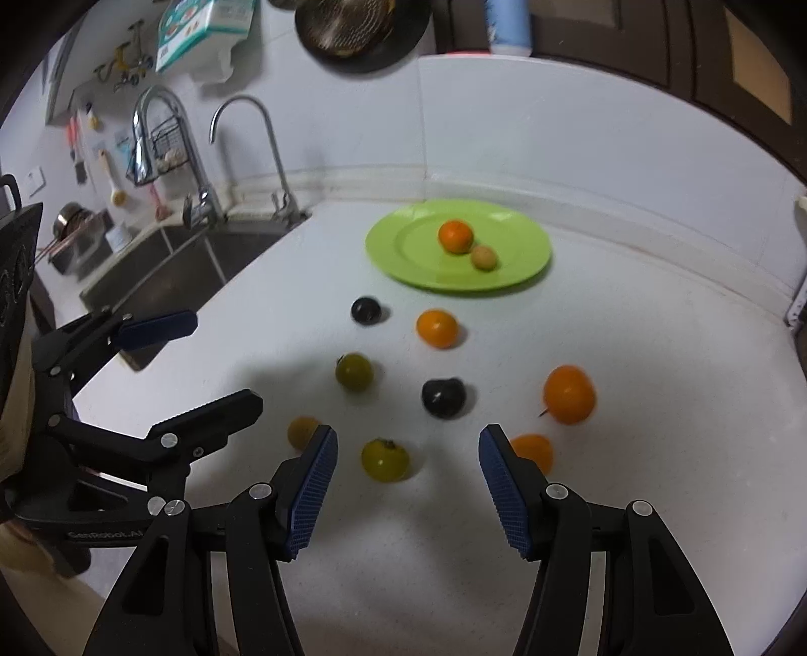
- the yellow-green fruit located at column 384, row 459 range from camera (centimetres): 17.4
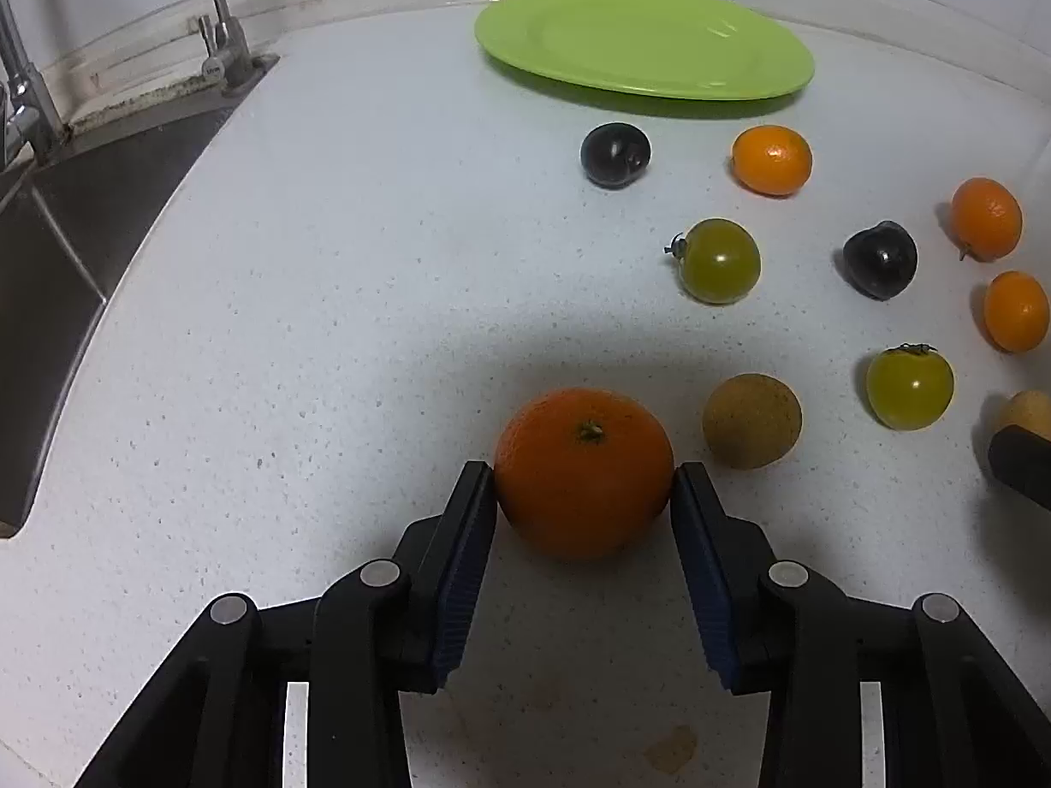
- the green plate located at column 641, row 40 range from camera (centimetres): 31.0
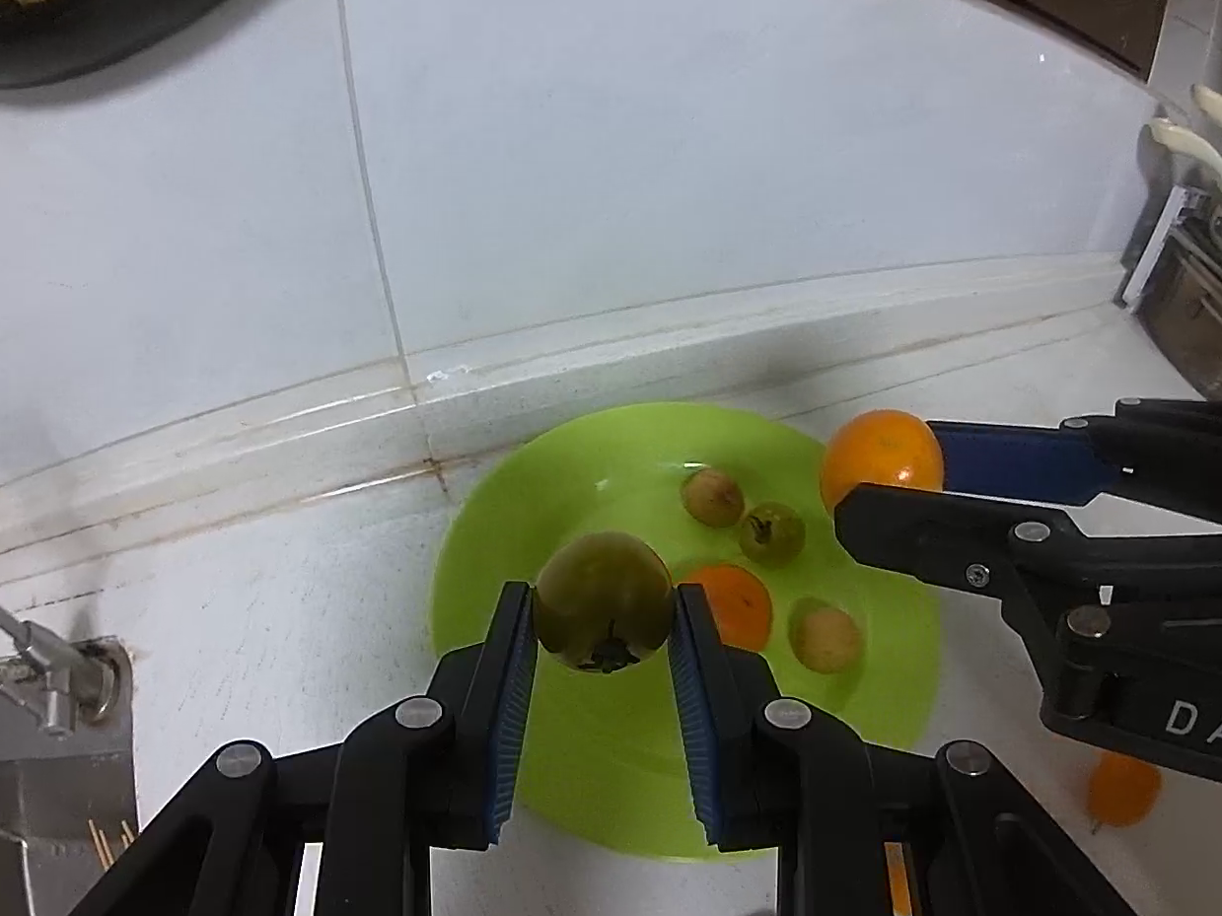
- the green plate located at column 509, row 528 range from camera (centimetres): 26.8
